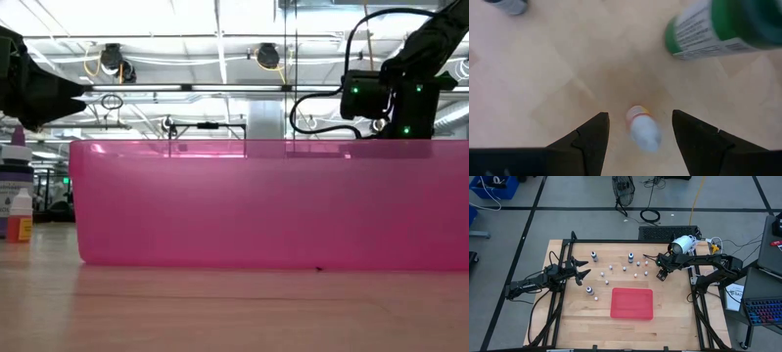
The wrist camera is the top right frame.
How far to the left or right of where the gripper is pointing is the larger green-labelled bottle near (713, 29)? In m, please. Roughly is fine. right: 0.03 m
